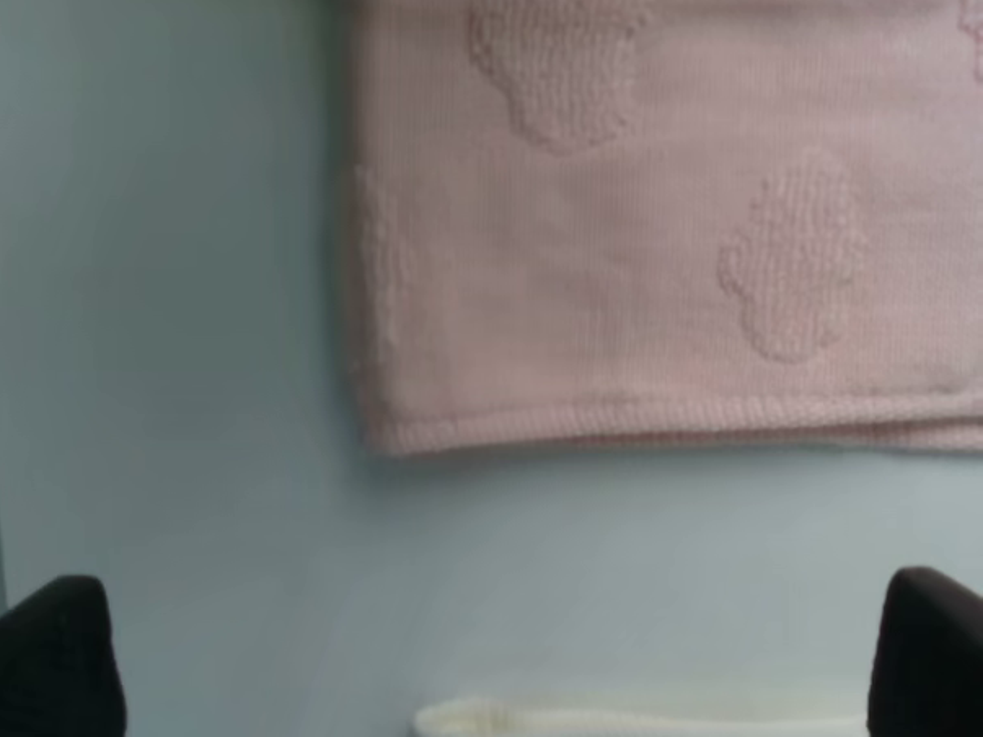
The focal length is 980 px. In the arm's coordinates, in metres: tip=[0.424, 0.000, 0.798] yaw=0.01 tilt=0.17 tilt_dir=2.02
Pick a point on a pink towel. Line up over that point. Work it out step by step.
Pink towel: at (669, 189)
Spot straight below the gripper: (506, 433)
Gap right in the picture ~ 0.029 m
Gap up in the picture ~ 0.043 m
Picture right, in the arm's axes = (cos(yaw), sin(yaw)) = (cos(0.01), sin(0.01)) = (1.000, 0.010)
Picture up, in the arm's axes = (-sin(yaw), cos(yaw)) = (-0.010, 1.000)
Move = gap right * picture right + gap up * picture up = 0.029 * (1.000, 0.010) + 0.043 * (-0.010, 1.000) = (0.029, 0.043) m
New position = tip + move = (0.424, 0.000) + (0.029, 0.043) = (0.453, 0.043) m
Distance to move = sqrt(0.029**2 + 0.043**2) = 0.052 m
Already lined up (within 0.02 m)? 0.052 >= 0.02, so no
